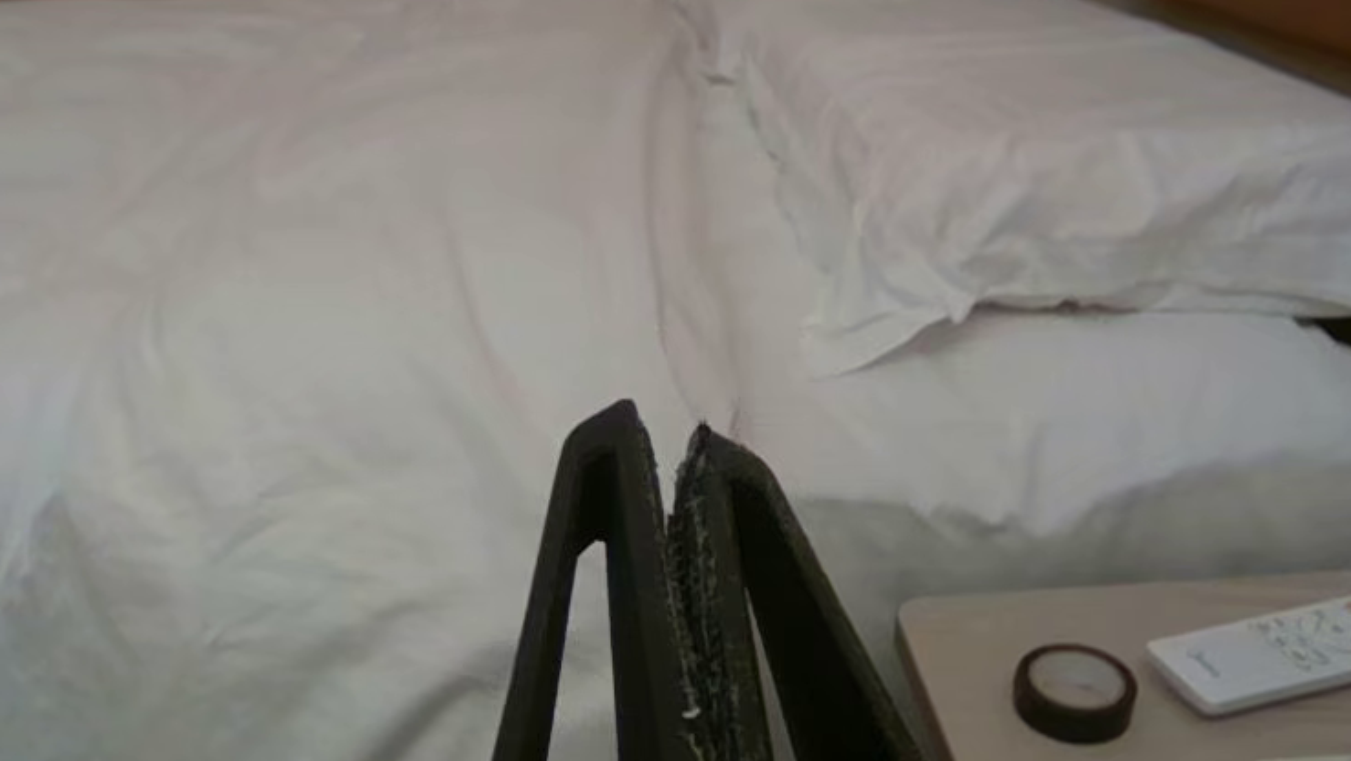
Measured across, the little round clock comes to 5.5cm.
distance from the little round clock to the white remote is roughly 15.1cm
